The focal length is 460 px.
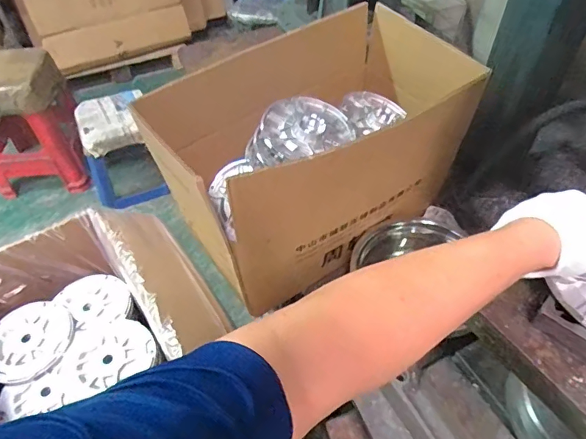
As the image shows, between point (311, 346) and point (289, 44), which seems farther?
point (289, 44)

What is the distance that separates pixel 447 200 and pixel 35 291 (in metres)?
0.77

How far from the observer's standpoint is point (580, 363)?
0.40 m

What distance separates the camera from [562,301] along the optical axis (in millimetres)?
409

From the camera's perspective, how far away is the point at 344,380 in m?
0.33

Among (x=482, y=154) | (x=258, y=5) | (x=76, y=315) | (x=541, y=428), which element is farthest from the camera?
(x=258, y=5)

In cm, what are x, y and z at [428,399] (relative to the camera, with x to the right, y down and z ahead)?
(18.8, 25.0, 64.0)

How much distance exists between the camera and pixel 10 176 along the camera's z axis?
1.89 m

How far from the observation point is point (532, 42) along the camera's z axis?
2.420ft

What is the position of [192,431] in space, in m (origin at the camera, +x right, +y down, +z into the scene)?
(-0.055, 0.116, 0.251)

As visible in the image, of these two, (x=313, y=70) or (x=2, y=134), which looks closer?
(x=313, y=70)

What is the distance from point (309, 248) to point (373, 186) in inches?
5.48

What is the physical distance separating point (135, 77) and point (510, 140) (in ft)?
6.77

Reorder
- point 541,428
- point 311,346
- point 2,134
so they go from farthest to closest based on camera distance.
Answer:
point 2,134 > point 541,428 > point 311,346

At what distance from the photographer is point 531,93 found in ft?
2.57

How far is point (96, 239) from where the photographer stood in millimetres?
794

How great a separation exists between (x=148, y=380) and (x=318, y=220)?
0.45 m

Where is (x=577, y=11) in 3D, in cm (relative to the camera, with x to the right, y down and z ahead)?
(42.8, -31.3, 70.3)

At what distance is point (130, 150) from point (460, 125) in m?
1.44

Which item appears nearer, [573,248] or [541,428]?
[573,248]

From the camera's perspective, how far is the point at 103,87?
2266mm

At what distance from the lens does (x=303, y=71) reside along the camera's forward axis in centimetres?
82.8

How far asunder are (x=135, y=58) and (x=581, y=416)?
8.006 feet
